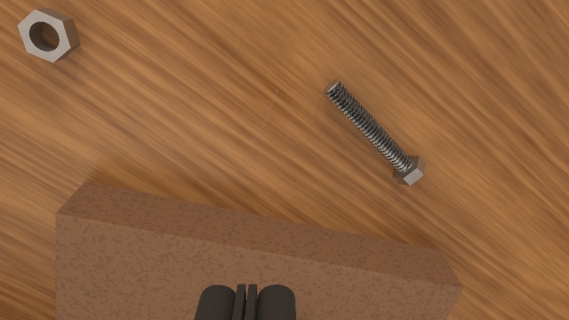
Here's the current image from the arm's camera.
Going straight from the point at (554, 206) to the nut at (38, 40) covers 233 millimetres.
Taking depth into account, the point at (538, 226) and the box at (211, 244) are 158 millimetres apart.
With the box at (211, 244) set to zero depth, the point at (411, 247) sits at 34 millimetres.
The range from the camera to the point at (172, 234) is 155 millimetres.
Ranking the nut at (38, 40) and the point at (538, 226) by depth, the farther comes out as the point at (538, 226).
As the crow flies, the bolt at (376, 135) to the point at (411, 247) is 67 millimetres.
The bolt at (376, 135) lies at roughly 158 millimetres from the camera.
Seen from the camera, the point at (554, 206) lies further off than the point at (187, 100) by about 27 millimetres.
